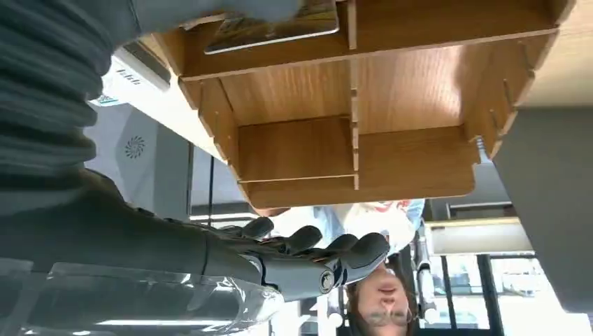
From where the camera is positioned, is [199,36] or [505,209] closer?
[199,36]

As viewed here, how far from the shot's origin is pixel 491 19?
0.499ft

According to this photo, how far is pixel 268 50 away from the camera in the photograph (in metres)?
0.168

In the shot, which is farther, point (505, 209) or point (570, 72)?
point (505, 209)

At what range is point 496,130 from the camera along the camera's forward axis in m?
0.207

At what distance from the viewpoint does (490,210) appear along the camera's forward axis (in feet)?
7.490

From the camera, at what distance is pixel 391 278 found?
0.870 metres

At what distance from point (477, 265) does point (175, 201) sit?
4286 millimetres

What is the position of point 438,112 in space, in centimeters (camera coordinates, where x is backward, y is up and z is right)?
(-24.9, 4.8, 11.7)

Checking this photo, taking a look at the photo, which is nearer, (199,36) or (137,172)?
(199,36)

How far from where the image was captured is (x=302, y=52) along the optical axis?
163 millimetres

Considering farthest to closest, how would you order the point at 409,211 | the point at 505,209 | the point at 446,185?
1. the point at 505,209
2. the point at 409,211
3. the point at 446,185

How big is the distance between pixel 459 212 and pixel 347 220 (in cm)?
183.0

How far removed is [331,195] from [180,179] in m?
1.128

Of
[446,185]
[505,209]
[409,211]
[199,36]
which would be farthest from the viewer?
[505,209]

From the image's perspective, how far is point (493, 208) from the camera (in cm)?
227.4

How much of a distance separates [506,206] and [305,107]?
254.8 cm

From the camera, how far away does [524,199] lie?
1.099ft

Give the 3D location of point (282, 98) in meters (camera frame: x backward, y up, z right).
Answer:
(-0.241, 0.057, -0.012)

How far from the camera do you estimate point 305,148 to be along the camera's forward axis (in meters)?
0.250

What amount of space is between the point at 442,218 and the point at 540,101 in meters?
2.135

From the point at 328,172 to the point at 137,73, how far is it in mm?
181

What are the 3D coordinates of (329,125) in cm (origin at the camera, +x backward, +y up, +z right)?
(-25.3, 3.7, 2.7)
